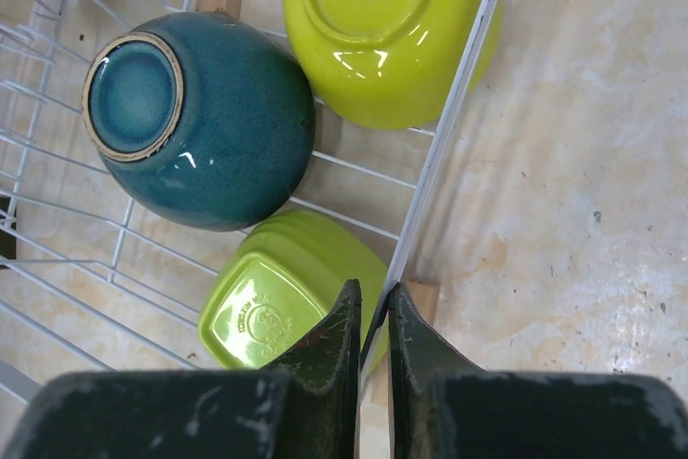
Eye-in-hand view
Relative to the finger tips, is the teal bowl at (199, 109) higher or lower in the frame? Higher.
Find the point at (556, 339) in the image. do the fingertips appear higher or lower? Higher.
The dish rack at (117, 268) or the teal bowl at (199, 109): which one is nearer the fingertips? The teal bowl.
